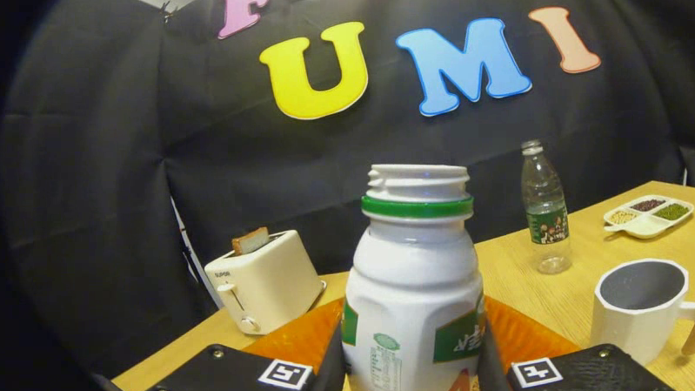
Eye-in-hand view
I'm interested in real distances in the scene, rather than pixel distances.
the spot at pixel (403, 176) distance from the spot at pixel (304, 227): 28.1 in
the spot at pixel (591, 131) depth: 23.7 in
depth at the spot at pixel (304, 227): 30.9 in
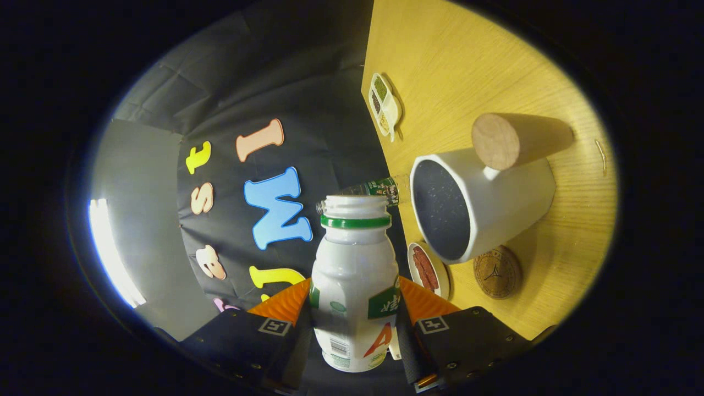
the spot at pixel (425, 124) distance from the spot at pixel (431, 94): 2.3 in
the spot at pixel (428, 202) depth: 4.8 in
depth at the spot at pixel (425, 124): 9.3 in
